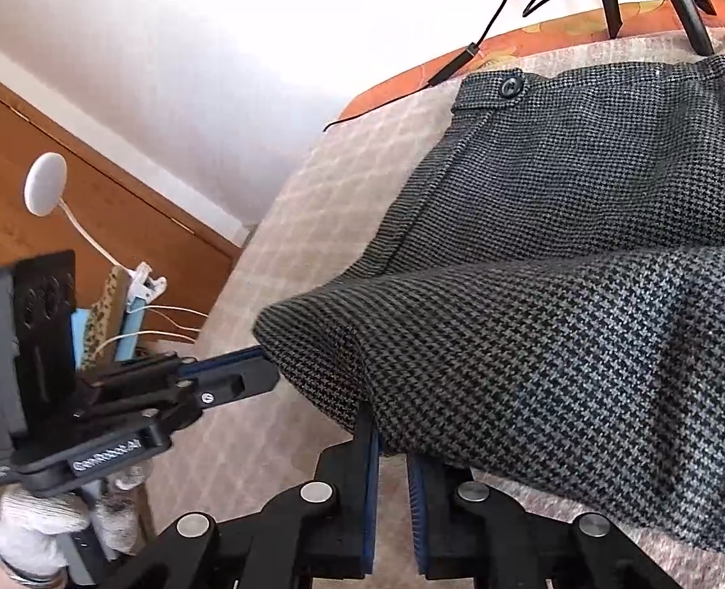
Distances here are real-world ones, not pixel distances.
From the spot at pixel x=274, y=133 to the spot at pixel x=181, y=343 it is 0.523 m.
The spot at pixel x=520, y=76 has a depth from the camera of 0.211 m.
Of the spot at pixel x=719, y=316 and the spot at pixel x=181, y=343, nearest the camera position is the spot at pixel x=719, y=316.
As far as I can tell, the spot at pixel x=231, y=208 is 1.541 m from the camera.
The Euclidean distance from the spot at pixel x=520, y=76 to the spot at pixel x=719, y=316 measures 0.210 m.
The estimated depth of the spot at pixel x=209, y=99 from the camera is 0.798 m.
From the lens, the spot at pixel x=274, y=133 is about 0.835 m away.
